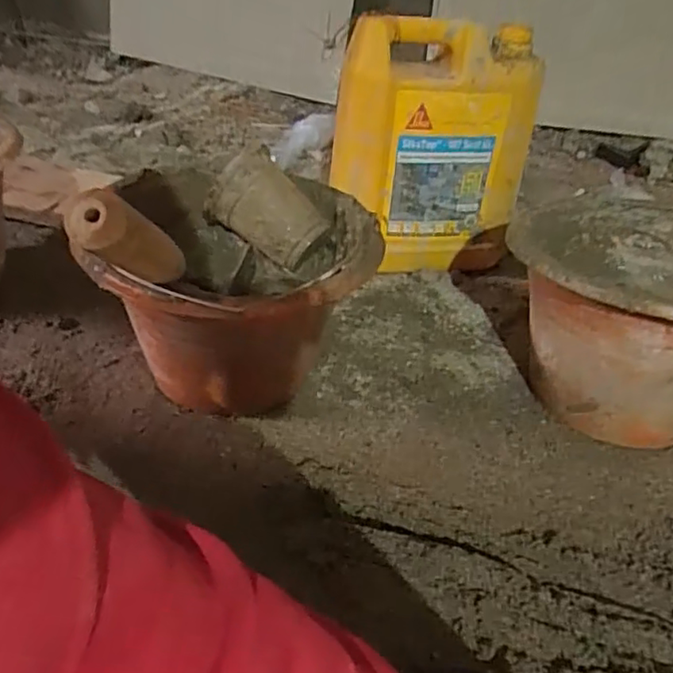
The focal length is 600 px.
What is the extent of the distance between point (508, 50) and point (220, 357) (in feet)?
1.488

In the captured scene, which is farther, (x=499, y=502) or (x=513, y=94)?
(x=513, y=94)

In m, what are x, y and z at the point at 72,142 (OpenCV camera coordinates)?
(-0.480, -0.353, 1.096)

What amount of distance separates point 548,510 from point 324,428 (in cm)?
20.5

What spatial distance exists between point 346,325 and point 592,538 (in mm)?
316

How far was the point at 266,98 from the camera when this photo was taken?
58.18 inches

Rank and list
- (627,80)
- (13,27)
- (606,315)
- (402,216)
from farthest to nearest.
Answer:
(13,27), (627,80), (402,216), (606,315)

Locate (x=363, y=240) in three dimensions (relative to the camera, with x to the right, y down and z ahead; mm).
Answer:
(23, -81, 513)

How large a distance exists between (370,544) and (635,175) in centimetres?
101.8

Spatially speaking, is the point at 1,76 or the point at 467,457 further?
the point at 1,76

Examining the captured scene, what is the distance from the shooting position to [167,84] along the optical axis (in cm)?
152.2

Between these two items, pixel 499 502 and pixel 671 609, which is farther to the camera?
pixel 499 502

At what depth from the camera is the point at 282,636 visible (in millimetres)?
181

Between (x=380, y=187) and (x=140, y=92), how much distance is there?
3.194 ft

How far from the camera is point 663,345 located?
1.497 feet

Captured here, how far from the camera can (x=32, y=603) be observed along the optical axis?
5.56 inches

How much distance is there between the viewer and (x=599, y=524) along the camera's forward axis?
0.483 m

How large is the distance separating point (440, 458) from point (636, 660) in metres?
0.203

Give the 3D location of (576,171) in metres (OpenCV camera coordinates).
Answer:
(0.450, -0.310, 1.130)

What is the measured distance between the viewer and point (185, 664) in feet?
0.519

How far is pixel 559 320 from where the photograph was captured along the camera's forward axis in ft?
1.644

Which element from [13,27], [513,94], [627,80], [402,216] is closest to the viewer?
[513,94]

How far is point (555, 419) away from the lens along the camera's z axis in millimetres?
568
